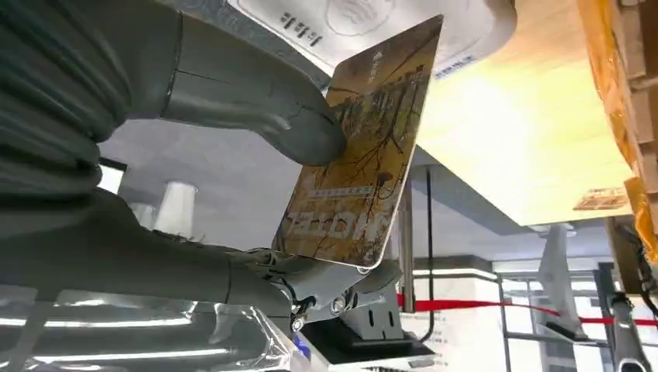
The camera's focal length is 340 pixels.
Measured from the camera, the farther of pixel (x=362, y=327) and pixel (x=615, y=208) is pixel (x=362, y=327).
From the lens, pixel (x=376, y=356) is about 94.2 cm away.
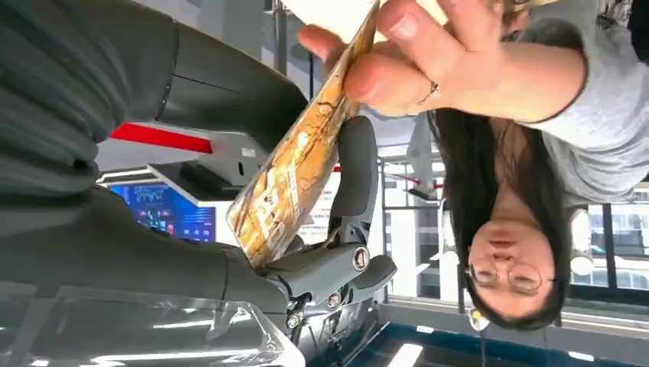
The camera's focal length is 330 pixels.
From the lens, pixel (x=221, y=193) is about 100.8 cm away.
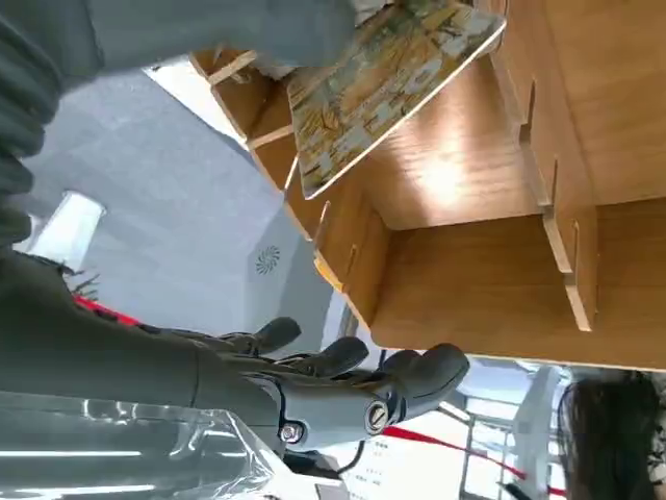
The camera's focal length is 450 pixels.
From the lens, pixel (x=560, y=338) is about 16.8 cm away.
